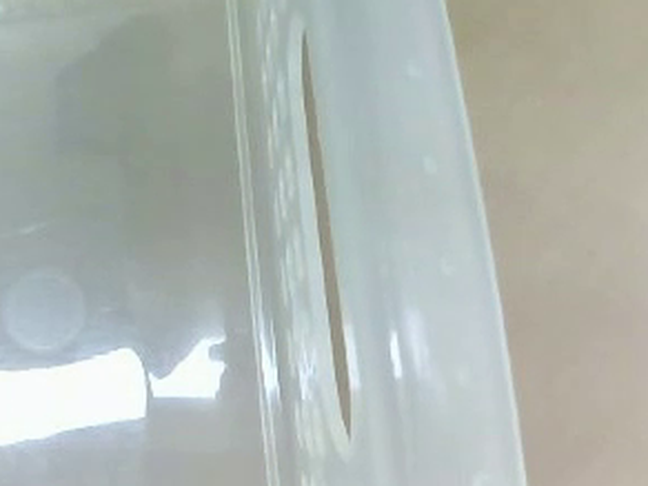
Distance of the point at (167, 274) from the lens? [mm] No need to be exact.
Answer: 177
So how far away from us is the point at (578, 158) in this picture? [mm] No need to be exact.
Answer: 191
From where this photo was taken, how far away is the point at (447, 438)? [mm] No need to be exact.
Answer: 70
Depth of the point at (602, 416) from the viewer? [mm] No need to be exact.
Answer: 175
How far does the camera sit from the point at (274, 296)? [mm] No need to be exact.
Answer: 172
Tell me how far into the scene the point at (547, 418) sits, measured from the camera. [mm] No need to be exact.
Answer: 173
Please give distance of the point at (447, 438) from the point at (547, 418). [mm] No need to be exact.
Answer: 113
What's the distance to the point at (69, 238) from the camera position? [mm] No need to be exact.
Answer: 177
